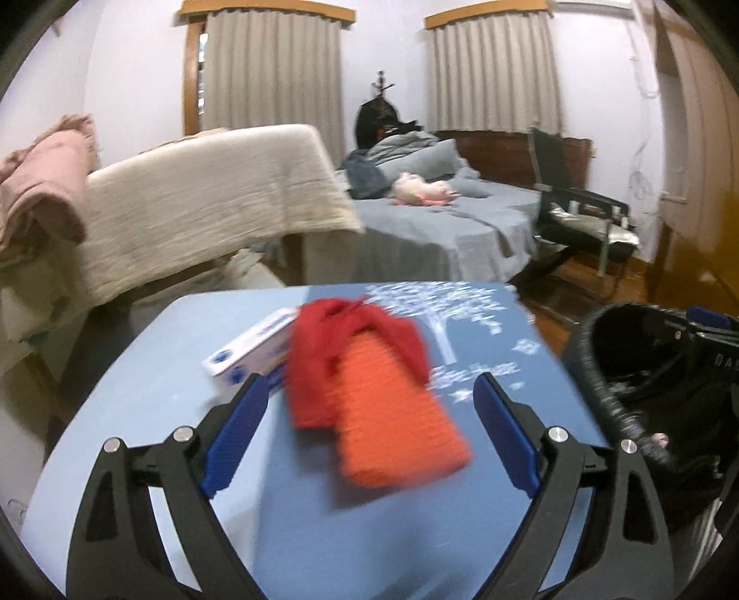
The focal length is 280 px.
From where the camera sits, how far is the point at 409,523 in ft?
0.463

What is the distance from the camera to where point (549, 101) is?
170.3 cm

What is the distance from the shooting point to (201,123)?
1744 millimetres

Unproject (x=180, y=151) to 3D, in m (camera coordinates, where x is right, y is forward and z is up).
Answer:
(-0.391, 0.421, 0.311)

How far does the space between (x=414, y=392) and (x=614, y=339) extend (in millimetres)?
355

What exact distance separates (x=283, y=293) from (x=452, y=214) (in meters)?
0.855

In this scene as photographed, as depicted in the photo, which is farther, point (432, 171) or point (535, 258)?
point (432, 171)

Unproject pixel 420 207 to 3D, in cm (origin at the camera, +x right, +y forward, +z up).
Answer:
(21.1, 118.9, 42.2)

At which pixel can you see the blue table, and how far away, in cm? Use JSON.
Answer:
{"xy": [324, 531], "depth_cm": 13.7}

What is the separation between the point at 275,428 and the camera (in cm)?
21.5

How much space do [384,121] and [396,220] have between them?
7.629 ft

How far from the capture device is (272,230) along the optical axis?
0.622 metres

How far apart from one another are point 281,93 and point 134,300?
220.9cm

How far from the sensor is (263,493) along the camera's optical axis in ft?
0.522

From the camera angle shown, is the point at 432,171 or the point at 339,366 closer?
the point at 339,366

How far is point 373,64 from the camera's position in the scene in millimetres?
2431

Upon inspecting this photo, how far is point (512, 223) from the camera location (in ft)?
3.647

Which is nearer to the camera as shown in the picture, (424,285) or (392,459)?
(392,459)

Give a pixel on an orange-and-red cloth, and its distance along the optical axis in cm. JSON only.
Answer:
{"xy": [370, 393], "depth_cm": 18.6}
